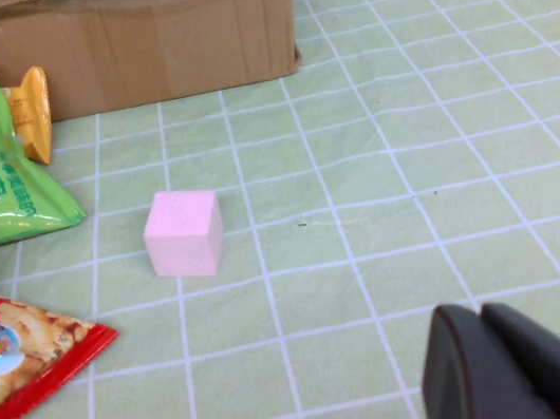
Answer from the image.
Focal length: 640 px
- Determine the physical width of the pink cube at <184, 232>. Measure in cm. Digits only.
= 4.7
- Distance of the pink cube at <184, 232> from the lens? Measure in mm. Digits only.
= 352
